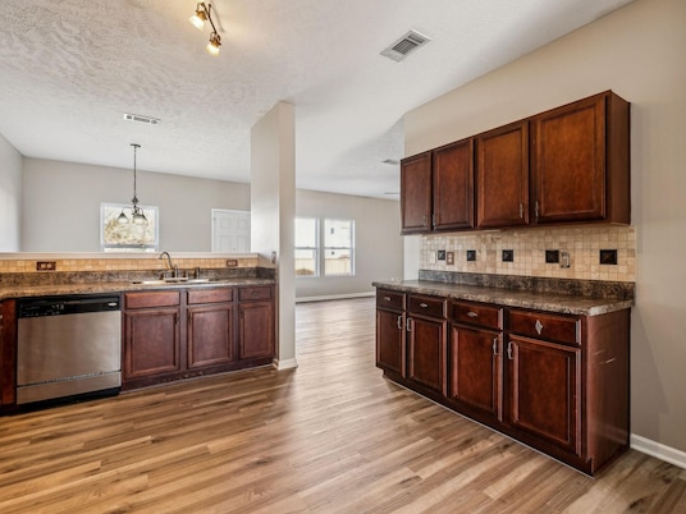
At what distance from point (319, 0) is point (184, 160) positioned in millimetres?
4792

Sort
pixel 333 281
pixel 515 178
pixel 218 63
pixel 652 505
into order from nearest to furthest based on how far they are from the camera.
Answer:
pixel 652 505 < pixel 515 178 < pixel 218 63 < pixel 333 281

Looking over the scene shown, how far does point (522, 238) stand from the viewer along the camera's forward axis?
275 cm

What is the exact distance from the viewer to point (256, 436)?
95.1 inches

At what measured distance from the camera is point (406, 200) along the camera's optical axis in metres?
3.43

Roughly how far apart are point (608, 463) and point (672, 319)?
2.95 feet

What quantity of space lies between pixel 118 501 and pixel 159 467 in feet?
0.94

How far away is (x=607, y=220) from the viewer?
1973mm

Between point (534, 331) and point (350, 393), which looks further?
point (350, 393)

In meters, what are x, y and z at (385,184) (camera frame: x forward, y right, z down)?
(8.16, 1.01, -1.66)

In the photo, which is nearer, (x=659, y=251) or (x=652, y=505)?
(x=652, y=505)

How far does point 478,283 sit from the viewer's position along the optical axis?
10.2ft

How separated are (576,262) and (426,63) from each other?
76.7 inches

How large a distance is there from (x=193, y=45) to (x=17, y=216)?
5078 millimetres

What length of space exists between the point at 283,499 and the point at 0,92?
457cm

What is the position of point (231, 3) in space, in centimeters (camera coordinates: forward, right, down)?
(232, -70, -161)

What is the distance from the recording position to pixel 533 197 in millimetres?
2346

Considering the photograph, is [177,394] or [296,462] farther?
[177,394]

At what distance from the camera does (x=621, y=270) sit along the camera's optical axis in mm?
2149

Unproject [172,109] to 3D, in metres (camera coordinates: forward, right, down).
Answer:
(4.12, -1.88, -1.64)

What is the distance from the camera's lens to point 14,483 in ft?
6.58

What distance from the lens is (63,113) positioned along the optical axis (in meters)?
4.29

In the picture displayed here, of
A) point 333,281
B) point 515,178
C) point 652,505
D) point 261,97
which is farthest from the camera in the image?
point 333,281
